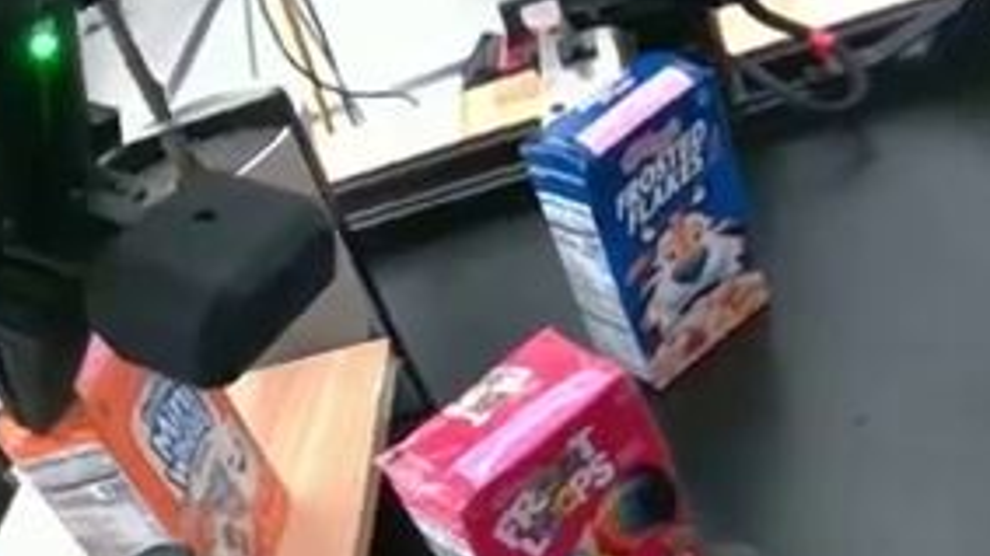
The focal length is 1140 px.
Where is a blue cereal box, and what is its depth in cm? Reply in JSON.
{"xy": [631, 162], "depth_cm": 44.7}
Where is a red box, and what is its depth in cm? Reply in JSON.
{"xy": [536, 487], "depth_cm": 34.0}
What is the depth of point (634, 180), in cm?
45.2
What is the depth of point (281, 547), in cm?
46.1
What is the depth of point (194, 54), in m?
3.46
